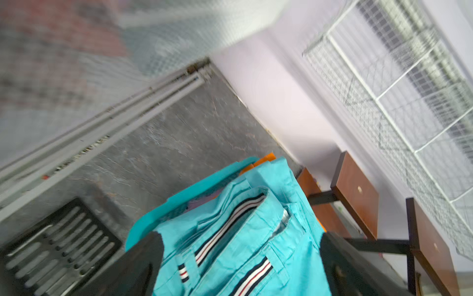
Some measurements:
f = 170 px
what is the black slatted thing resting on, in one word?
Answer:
floor
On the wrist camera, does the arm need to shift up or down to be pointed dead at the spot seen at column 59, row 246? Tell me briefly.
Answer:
Down from the camera's view.
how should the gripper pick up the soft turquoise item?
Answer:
pinch a thick fold of it between the fingers and lift slowly so it doesn't snag.
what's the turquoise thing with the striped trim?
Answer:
it's a piece of clothing, probably a jacket.
